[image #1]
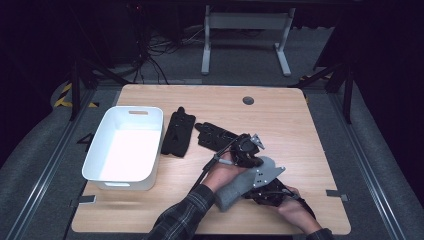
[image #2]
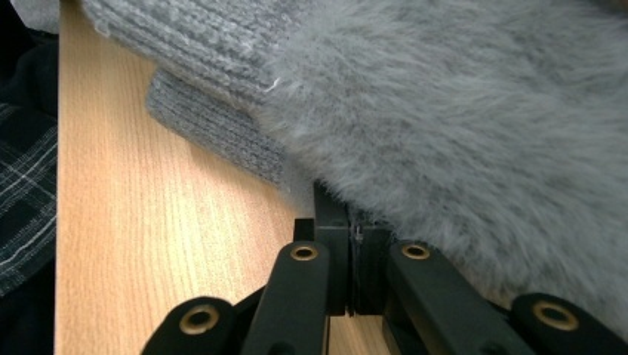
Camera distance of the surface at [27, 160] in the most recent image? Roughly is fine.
About 205 mm

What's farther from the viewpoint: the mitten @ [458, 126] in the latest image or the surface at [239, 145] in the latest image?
The surface at [239, 145] in the latest image

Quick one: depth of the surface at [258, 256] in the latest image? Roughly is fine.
About 116 mm

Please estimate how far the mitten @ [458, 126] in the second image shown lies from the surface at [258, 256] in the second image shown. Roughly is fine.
About 79 mm

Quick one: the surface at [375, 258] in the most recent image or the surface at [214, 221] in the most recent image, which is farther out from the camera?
The surface at [214, 221] in the most recent image

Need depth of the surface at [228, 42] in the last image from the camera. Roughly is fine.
About 87 mm

